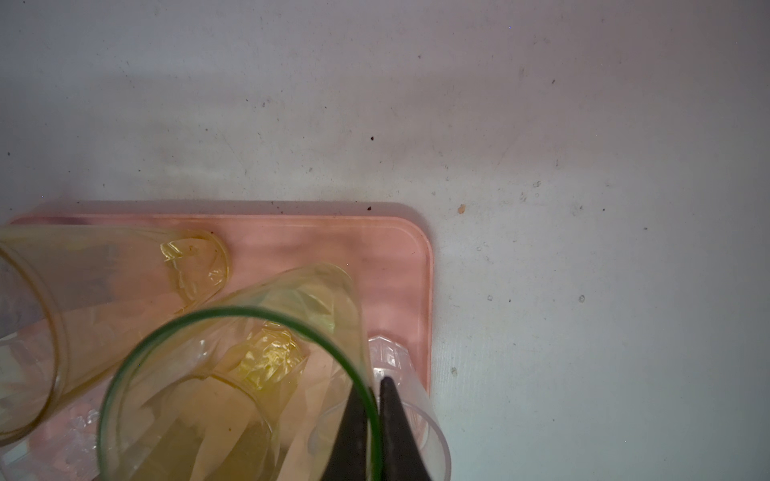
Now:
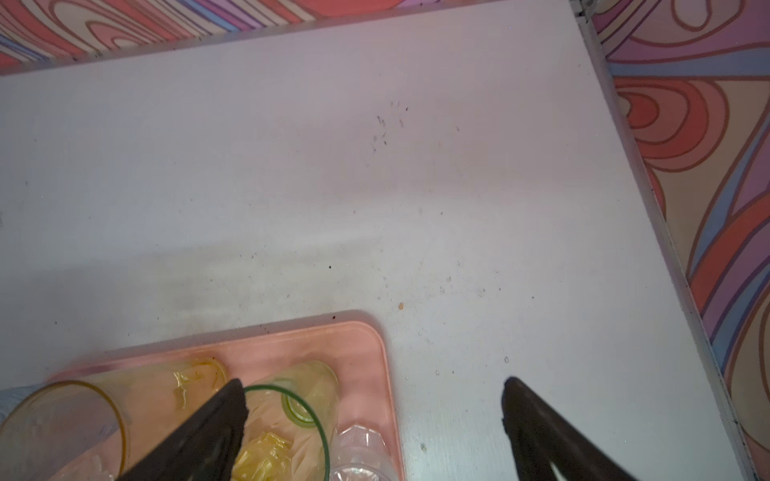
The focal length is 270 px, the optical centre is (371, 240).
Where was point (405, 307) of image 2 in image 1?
[467, 212]
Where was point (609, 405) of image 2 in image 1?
[690, 369]
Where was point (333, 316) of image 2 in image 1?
[369, 207]
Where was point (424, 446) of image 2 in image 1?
[455, 370]
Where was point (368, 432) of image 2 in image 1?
[394, 346]
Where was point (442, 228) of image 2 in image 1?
[546, 106]
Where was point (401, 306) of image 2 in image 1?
[462, 209]
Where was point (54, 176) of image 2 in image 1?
out of view
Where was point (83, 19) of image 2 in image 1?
out of view
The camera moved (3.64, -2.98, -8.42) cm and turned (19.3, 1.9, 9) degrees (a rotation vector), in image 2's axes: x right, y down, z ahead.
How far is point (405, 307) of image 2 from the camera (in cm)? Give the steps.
In image 1: (467, 212)
Lens distortion: small
With the camera's turn undone = (467, 212) rotated by (-19.3, -1.9, -9) degrees = (460, 289)
Disparity in x = 460 - 405 = 55 px
Pixels from centre = 460 - 371 = 89 px
Depth = (focal length * move right - pixels from centre * move ahead) / disparity = (270 * 3.64 - 89 * (-8.42)) / 55 = (982.8 - (-749.38)) / 55 = 1732.18 / 55 = 31.5 cm
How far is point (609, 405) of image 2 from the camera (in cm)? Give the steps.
In image 1: (690, 369)
Lens distortion: small, but non-square pixels can throw off triangulation
Depth by eye ~ 29.0 cm
